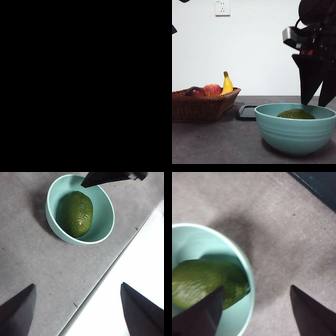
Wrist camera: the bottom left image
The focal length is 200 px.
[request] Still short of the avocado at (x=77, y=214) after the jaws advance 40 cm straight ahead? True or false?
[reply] false
